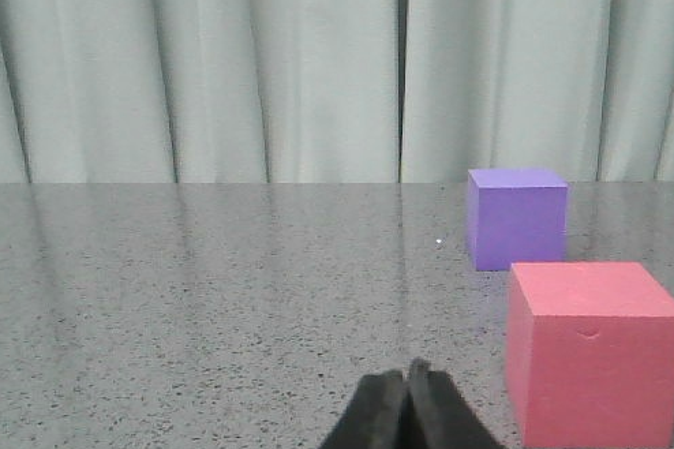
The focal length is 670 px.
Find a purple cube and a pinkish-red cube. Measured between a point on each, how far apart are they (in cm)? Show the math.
Purple cube: pixel (516, 206), depth ~ 45.1 cm
Pinkish-red cube: pixel (598, 332), depth ~ 25.7 cm
Offset in the image plane ~ 6.4 cm
Depth offset = 45.1 - 25.7 = 19.4 cm
Distance = sqrt(offset in the image plane**2 + depth offset**2) = sqrt(6.4**2 + 19.4**2) = 20.4 cm
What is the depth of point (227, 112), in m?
0.69
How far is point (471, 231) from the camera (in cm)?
48.9
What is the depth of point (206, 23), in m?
0.66
